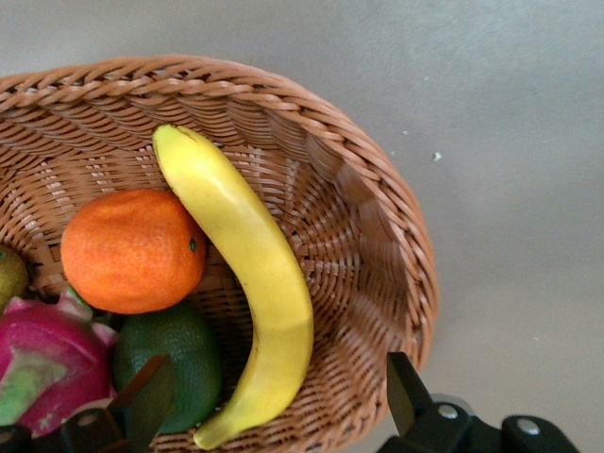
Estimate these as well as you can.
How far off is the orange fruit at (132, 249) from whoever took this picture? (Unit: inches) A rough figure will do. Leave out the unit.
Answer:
7
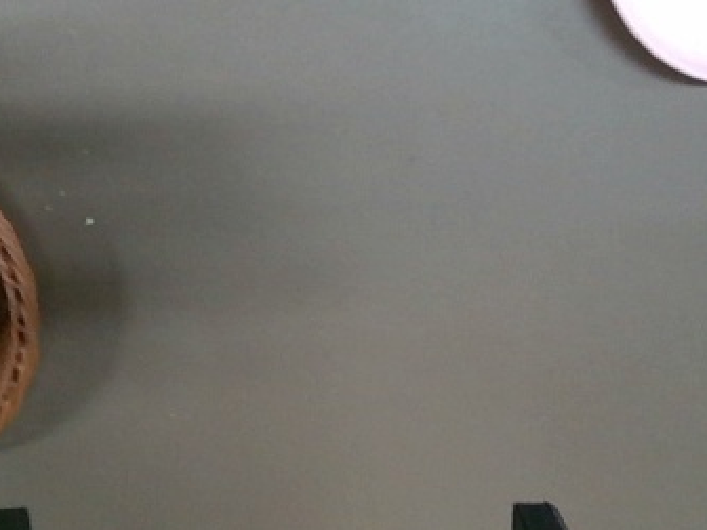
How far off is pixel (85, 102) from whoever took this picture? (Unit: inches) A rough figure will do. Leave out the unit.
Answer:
20
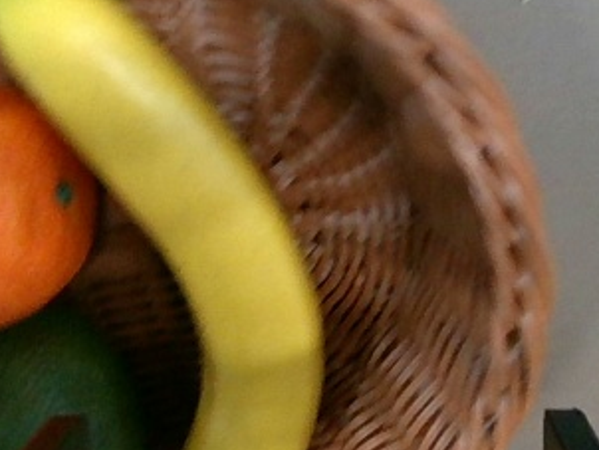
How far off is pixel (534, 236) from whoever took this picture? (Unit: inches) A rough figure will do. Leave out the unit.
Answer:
8
